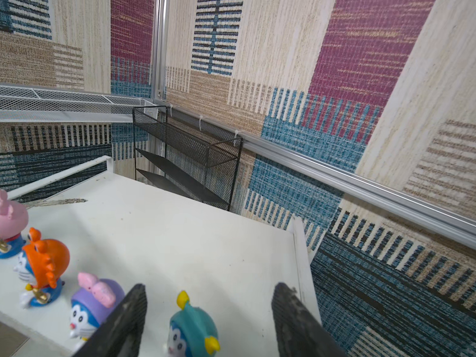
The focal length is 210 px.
Question: How far is the teal-hooded figurine from where the fingertips are in mm? Return JSON.
Answer: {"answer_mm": 29}

